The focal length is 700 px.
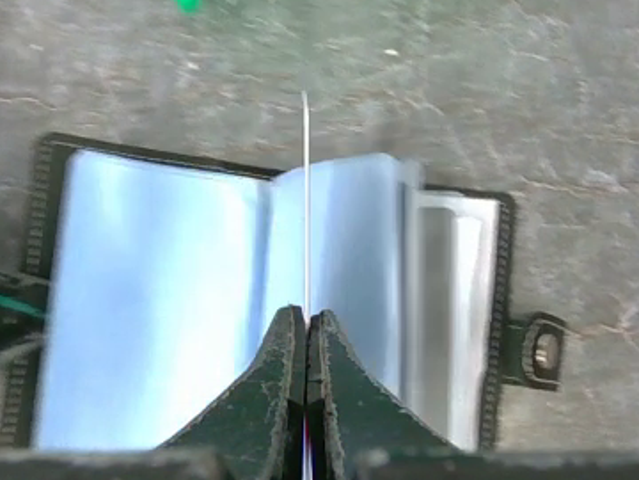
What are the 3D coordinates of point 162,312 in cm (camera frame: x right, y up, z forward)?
(-5.0, -2.3, 22.3)

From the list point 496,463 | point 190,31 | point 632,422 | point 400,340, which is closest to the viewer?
point 496,463

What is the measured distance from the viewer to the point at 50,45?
0.251 m

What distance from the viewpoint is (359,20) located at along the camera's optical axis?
0.810 feet

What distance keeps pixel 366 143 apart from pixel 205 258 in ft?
0.224

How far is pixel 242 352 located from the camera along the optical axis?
0.737ft

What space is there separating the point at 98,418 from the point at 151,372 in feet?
0.071

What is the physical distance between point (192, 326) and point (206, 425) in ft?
0.455

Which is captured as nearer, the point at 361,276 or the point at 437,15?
the point at 361,276

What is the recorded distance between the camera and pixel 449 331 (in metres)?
0.233

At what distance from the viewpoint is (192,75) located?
0.812 ft

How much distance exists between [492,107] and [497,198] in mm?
32

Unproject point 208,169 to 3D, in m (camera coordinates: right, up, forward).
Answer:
(-0.039, 0.024, 0.242)

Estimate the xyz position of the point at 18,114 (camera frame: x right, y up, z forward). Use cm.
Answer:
(-10.8, 4.5, 24.9)

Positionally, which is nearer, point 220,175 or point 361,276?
point 361,276

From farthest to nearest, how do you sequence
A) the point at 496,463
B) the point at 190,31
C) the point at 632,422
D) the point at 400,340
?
the point at 190,31
the point at 632,422
the point at 400,340
the point at 496,463

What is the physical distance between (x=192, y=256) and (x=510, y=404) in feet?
0.378

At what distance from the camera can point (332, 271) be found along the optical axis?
0.206 m

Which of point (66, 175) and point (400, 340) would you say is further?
point (66, 175)

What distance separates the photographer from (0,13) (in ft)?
0.832

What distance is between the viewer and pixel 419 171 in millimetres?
239

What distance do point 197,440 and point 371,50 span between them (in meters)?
0.189

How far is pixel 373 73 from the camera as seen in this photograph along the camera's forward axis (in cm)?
24.4
